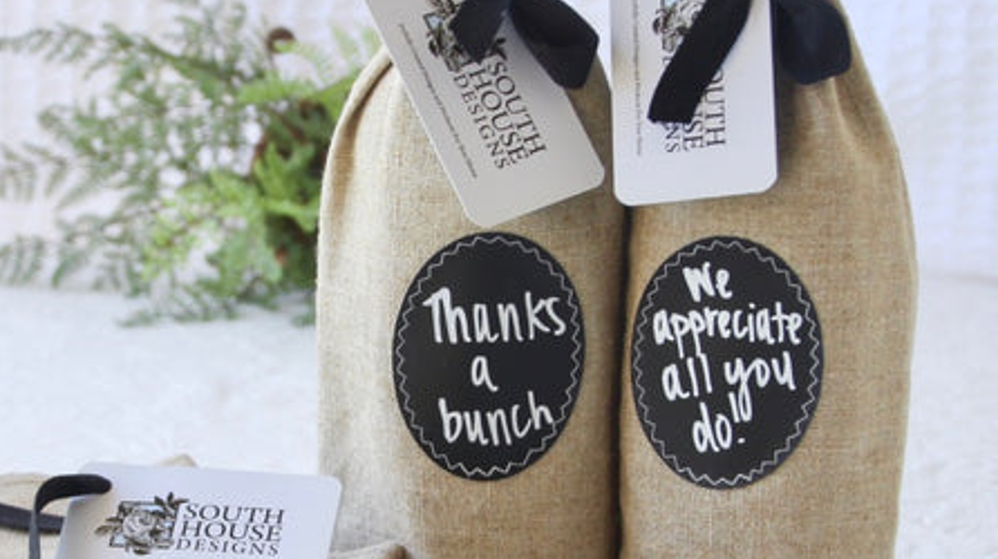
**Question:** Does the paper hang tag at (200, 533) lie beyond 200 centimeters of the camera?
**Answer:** no

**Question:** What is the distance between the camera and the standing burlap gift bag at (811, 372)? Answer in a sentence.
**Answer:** The picture puts the standing burlap gift bag at (811, 372) at a depth of 93.0 centimeters.

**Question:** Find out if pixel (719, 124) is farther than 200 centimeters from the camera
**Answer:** no

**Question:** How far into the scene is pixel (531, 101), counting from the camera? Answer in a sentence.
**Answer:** The picture puts pixel (531, 101) at a depth of 95.3 centimeters.

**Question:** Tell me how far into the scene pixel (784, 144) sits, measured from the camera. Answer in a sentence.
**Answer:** The scene depth at pixel (784, 144) is 92.8 centimeters.

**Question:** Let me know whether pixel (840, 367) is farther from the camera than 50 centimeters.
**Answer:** yes

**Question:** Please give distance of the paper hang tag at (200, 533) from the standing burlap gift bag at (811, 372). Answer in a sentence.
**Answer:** Between the paper hang tag at (200, 533) and the standing burlap gift bag at (811, 372), the distance is 20.7 centimeters.

